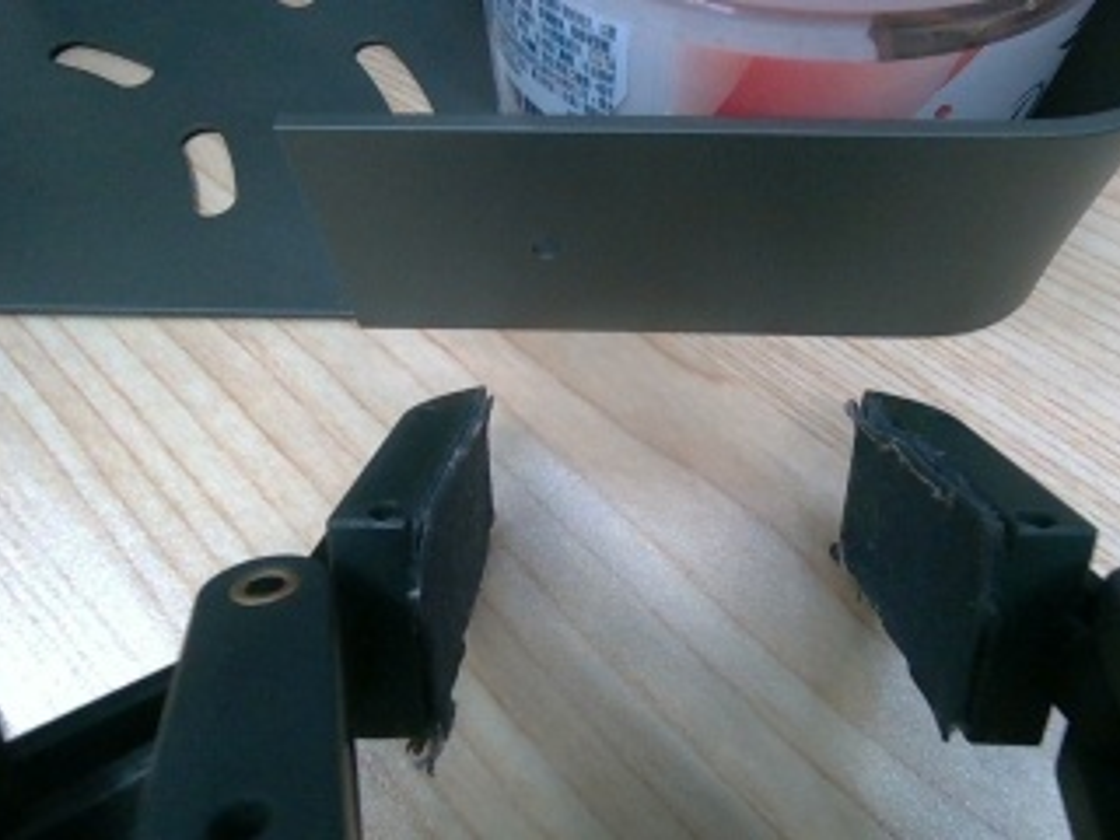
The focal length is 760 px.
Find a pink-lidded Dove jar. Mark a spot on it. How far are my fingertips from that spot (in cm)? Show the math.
Where the fingertips would meet: pixel (654, 464), depth ≈ 11.2 cm
Pink-lidded Dove jar: pixel (834, 61), depth ≈ 8.8 cm
Forward = object depth - fingertip depth = 8.8 - 11.2 = -2.4 cm
Right of the fingertips ≈ 1.9 cm
Down from the fingertips ≈ -4.8 cm
Distance = √(forward² + right² + down²) = √((-2.4)² + 1.9² + (-4.8)²) = 5.7 cm
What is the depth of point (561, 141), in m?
0.09
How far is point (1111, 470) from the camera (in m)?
0.11
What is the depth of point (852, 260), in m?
0.11
